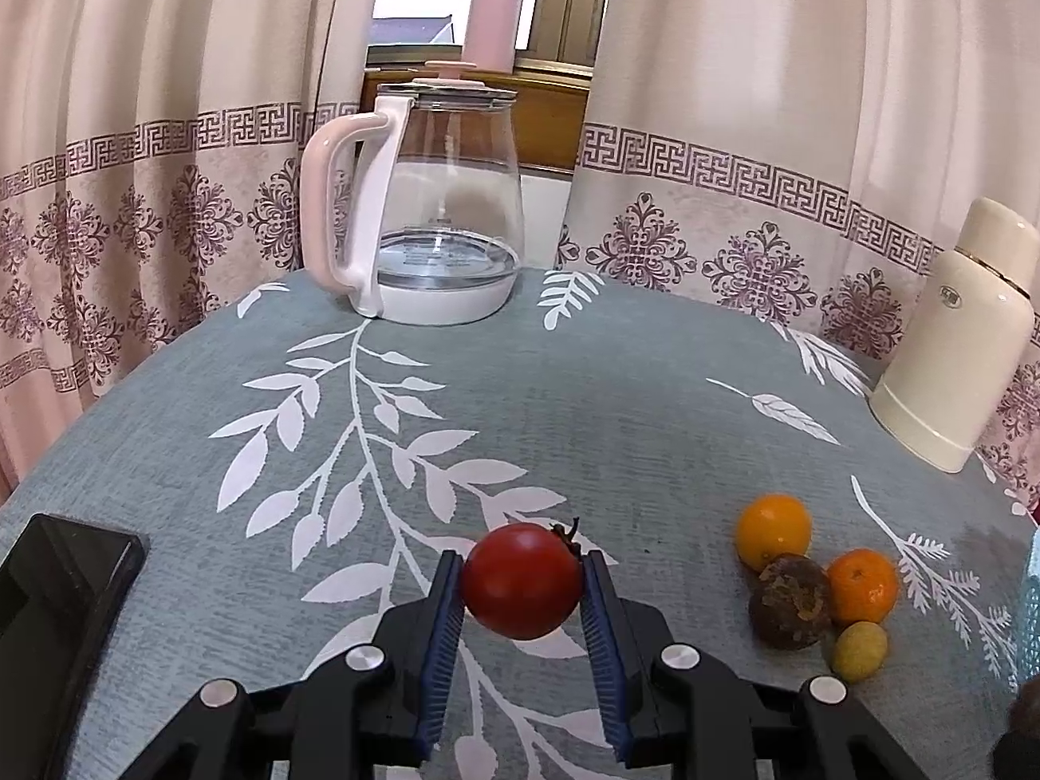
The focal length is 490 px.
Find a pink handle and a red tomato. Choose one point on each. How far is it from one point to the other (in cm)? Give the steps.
Pink handle: at (325, 142), depth ≈ 25.0 cm
Red tomato: at (521, 577), depth ≈ 10.8 cm
Offset in the image plane ≈ 25.3 cm
Depth offset = 25.0 - 10.8 = 14.2 cm
Straight-line distance = sqrt(offset in the image plane^2 + depth offset^2) = sqrt(25.3^2 + 14.2^2) = 29.0 cm
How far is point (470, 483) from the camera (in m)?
0.231
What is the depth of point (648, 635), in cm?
8.7
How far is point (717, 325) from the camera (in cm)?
44.5
